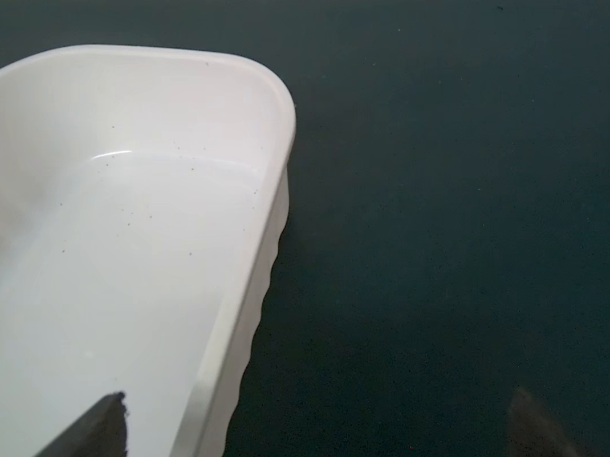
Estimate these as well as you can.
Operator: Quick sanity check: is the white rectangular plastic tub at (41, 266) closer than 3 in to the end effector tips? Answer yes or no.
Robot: No.
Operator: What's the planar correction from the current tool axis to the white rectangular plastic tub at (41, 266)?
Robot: Left by 5.5 in / down by 1.2 in.
